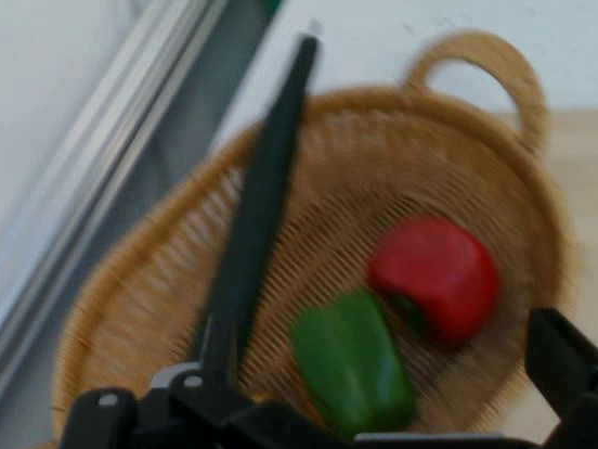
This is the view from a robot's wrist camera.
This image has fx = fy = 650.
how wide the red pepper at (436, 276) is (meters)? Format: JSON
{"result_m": 0.059}

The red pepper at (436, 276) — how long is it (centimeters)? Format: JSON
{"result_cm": 8.3}

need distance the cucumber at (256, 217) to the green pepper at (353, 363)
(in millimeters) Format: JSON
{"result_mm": 131}

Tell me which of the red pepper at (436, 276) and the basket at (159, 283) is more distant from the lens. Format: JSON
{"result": "basket"}

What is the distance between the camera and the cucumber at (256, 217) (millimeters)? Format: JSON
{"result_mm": 479}

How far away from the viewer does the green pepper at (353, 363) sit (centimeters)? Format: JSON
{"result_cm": 40.7}

